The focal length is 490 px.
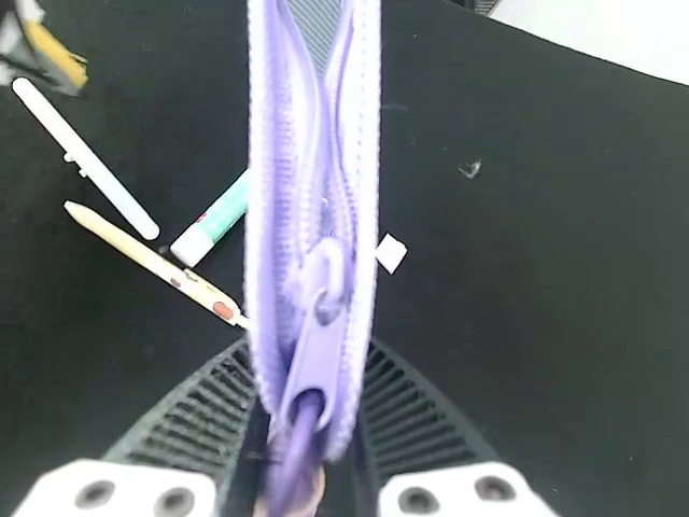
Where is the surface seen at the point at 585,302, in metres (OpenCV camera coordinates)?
(0.203, 0.041, 0.403)

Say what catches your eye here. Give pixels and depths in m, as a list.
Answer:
- small white scrap (391, 253): 0.371 m
- white pen (87, 162): 0.332 m

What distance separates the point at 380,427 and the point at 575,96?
46.8 cm

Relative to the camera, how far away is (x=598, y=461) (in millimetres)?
367

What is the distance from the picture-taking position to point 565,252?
0.412 m

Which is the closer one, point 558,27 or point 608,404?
point 608,404

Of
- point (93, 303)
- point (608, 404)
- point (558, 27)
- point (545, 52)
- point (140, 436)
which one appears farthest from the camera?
point (558, 27)

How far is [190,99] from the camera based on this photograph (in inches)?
14.37

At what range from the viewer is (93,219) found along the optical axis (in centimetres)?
32.1

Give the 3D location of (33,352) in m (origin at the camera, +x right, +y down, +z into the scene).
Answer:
(-0.181, 0.059, 0.291)

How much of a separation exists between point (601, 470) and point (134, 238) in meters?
0.376

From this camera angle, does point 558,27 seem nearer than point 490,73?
No

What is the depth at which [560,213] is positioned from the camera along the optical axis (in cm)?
42.2

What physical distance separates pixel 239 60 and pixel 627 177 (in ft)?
1.181

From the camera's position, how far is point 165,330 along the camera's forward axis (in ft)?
1.029

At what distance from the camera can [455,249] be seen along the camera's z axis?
0.386 m

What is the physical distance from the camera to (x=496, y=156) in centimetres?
42.2
